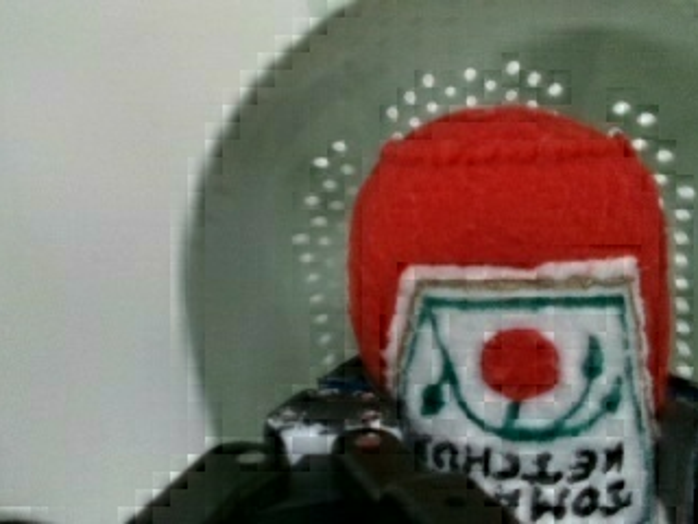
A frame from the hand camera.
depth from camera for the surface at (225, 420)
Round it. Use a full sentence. From the lens, the surface at (225, 420) is about 0.22 meters away.
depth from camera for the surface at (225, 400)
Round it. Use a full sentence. From the lens, the surface at (225, 400) is about 0.22 meters away.
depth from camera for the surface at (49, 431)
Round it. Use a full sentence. From the lens, the surface at (49, 431) is about 0.21 meters away.
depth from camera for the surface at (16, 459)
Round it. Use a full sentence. From the lens, the surface at (16, 459) is about 0.21 meters away.
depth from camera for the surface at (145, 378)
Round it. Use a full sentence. From the lens, the surface at (145, 378) is about 0.22 meters away.
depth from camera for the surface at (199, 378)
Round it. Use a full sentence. From the lens, the surface at (199, 378) is about 0.22 meters away.
